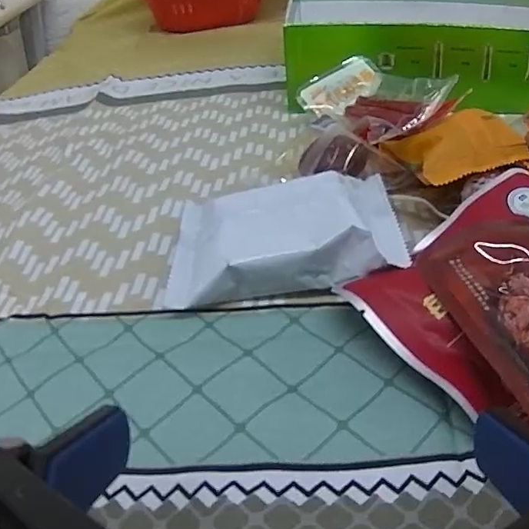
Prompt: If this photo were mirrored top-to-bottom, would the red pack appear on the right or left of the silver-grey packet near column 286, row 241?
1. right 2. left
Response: 1

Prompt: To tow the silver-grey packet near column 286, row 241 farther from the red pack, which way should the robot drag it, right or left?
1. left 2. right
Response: 1

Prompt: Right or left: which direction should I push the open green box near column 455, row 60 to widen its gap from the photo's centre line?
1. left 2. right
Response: 2

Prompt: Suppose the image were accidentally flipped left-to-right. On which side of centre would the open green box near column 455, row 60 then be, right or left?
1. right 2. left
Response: 2

